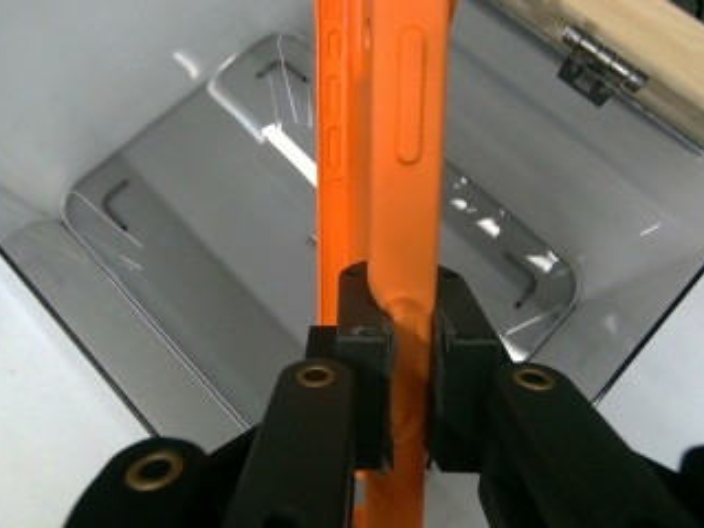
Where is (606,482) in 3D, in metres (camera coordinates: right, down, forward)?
(0.026, 0.023, 0.049)

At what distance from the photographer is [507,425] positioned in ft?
0.206

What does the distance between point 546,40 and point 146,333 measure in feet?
0.682

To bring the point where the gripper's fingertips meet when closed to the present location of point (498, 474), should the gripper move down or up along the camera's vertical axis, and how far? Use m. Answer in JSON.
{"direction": "down", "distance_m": 0.023}

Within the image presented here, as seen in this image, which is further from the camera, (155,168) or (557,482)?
(155,168)

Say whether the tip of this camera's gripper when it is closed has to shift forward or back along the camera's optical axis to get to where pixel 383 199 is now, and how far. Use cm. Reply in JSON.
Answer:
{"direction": "back", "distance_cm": 3.7}

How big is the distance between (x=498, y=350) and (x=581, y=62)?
12.8 cm

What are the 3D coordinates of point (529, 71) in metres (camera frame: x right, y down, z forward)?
(0.101, -0.110, 0.272)

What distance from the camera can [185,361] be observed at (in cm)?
22.3

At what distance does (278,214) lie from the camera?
24.3 centimetres

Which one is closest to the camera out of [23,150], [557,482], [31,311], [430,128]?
[557,482]

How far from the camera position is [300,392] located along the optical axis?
0.065 meters

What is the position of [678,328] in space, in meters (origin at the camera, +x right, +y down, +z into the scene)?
(0.157, 0.031, 0.228)

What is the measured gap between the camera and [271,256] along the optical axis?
0.777 feet

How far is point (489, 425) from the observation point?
7.0 cm

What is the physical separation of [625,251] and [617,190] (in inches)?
1.33

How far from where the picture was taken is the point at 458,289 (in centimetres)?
9.0

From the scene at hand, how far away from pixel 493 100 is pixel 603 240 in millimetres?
96

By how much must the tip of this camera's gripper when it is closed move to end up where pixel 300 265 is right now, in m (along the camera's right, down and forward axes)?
(-0.034, -0.006, 0.123)

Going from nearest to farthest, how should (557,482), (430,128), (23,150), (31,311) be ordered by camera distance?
(557,482) < (430,128) < (23,150) < (31,311)

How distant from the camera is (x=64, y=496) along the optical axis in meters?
0.205

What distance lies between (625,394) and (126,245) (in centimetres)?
24.9

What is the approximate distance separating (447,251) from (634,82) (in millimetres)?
109

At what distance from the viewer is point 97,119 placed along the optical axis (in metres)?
0.233

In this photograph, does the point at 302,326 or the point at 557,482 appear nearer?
the point at 557,482

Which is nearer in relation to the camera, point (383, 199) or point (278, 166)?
point (383, 199)

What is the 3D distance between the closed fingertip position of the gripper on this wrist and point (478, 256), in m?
0.137
